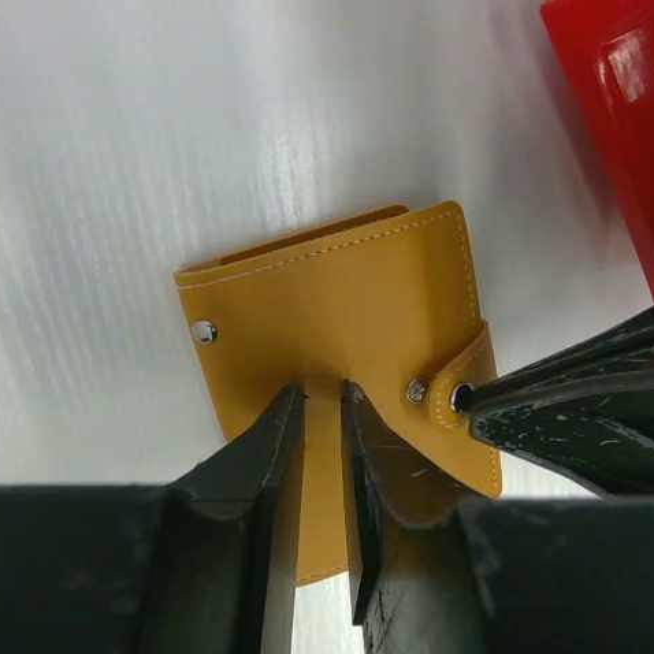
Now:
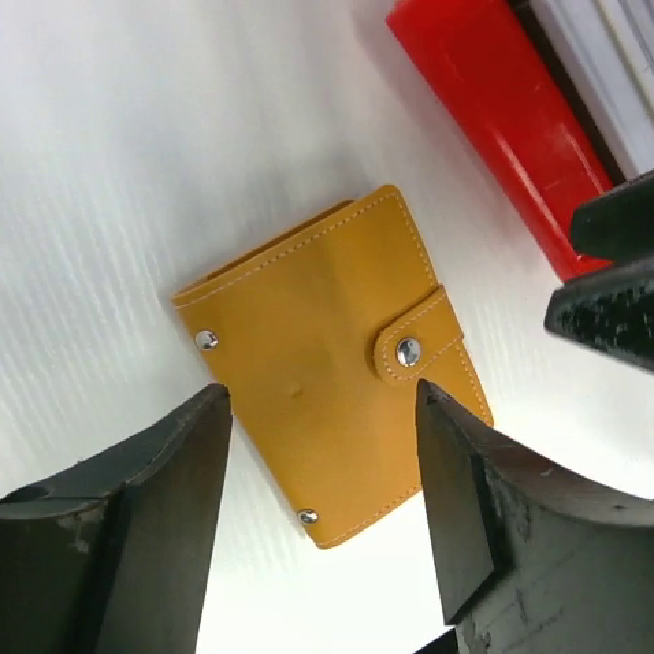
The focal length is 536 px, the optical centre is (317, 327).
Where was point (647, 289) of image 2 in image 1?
moved
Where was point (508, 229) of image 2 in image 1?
[606, 257]
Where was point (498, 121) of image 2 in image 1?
[638, 140]
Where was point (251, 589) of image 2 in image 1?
hidden
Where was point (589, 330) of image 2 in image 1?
moved
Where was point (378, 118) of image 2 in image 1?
[494, 114]
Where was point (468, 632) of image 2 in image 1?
on the gripper
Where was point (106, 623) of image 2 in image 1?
on the gripper
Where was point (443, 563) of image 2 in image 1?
on the gripper
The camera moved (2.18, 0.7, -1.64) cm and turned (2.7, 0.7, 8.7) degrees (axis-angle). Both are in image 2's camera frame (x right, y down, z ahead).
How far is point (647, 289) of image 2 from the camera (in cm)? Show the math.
Match in image 1: it moved, so can't triangulate
Depth ≈ 10.0 cm
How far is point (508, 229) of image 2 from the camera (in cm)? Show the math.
Match in image 1: (606, 257)
Lens distortion: small
Corrected for the turn = (606, 257) rotated by (-2.7, -0.7, -8.7) degrees = (584, 241)
Disparity in x = 584 - 508 = 76 px
Pixels from centre = 584 - 317 = 267 px
Depth = (focal length · move right - pixels from centre · move ahead) / disparity = (536 · 2.18 - 267 · (-1.64)) / 76 = (1168.48 - (-437.88)) / 76 = 1606.36 / 76 = 21.1 cm
